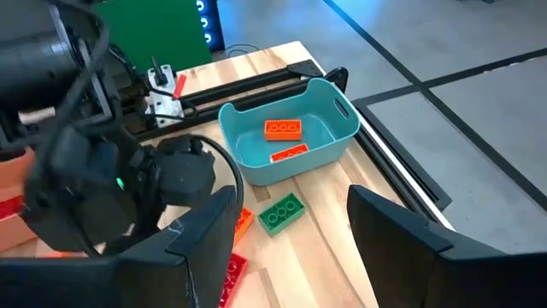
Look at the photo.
If someone wants to set a spoon beside the small orange studded plastic brick at pixel (x=245, y=215) on the side opposite the gripper, which side, right or left, in the camera's view should they use?
Answer: left
A horizontal line sweeps up the photo from the bottom edge. Which of the green block at pixel (x=285, y=210) or the orange block at pixel (x=282, y=129) does it touch first?
Answer: the green block
Scanning upward from the bottom edge of the image, which of the orange block at pixel (x=282, y=129) or the green block at pixel (x=285, y=210) do you hit last?
Answer: the orange block
